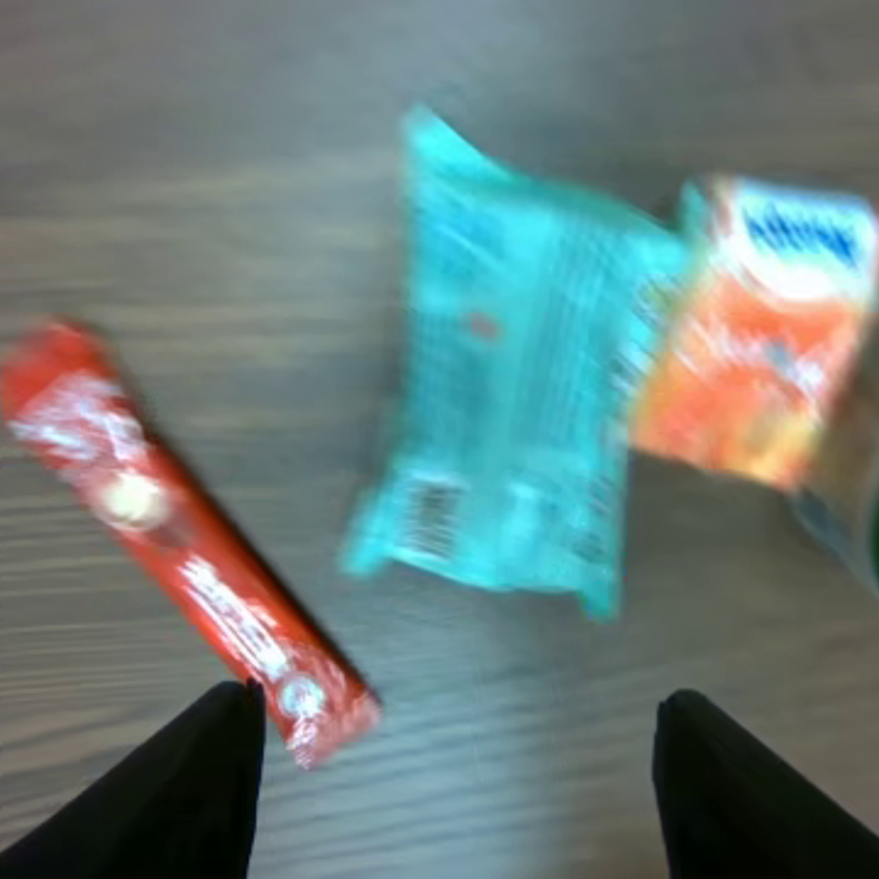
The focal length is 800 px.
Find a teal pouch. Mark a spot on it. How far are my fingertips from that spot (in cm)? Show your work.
Where the fingertips would meet: pixel (463, 727), depth ≈ 9.5 cm
Teal pouch: pixel (545, 269), depth ≈ 19.7 cm
Ahead = object depth - fingertip depth = 19.7 - 9.5 = 10.2 cm
Right of the fingertips ≈ 2.0 cm
Down from the fingertips ≈ -7.6 cm
Total distance = √(ahead² + right² + down²) = √(10.2² + 2.0² + (-7.6)²) = 12.9 cm
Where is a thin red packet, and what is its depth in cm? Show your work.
Position in the image: (72, 418)
Opposite edges: (24, 346), (336, 746)
Apparent size = √((336 - 24)² + (746 - 346)²) = 507 px
Physical size ≈ 15.9 cm
Distance = focal length · physical size / apparent size = 800 · 15.9 / 507 = 25.1 cm
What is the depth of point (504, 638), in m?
0.258
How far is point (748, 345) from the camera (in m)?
0.200
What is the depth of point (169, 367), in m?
0.232
